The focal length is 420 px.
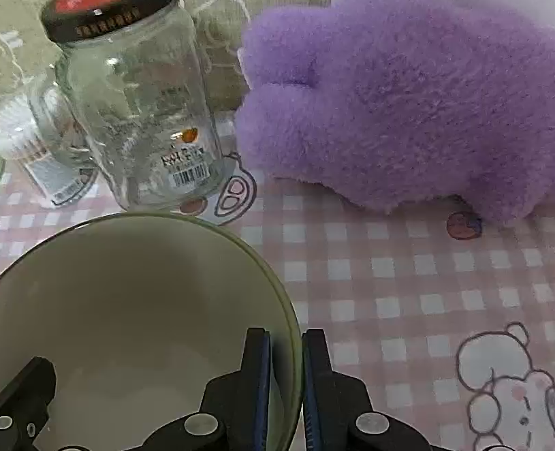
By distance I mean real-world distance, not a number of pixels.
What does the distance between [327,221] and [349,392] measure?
165 millimetres

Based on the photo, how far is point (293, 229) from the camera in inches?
9.69

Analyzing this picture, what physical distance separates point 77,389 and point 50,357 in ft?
0.057

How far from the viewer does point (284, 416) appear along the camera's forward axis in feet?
0.349

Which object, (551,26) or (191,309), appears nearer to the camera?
(191,309)

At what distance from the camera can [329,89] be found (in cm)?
22.4

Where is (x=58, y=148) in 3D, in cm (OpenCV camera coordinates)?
(-13.9, -5.0, 23.8)

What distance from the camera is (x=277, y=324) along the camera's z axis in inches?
4.82

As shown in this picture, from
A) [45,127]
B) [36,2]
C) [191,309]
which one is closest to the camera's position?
[191,309]

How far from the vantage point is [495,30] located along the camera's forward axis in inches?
7.50

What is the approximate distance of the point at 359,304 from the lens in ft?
0.707

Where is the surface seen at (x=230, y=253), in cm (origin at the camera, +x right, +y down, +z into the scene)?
(-1.6, 0.9, 14.0)

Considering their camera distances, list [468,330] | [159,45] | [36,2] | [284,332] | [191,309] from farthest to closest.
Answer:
[36,2]
[468,330]
[159,45]
[191,309]
[284,332]

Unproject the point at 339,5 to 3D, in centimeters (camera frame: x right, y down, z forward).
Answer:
(3.7, -13.2, 22.6)

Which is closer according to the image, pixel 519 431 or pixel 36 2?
pixel 519 431

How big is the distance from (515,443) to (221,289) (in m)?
0.162

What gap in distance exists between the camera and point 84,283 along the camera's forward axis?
0.504 ft

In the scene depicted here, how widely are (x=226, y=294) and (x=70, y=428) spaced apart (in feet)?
0.281

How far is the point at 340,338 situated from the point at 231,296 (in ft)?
0.279

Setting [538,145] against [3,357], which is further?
[538,145]

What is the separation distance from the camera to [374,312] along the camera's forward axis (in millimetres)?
212

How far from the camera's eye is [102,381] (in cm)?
15.3

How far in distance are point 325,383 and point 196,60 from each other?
173 mm
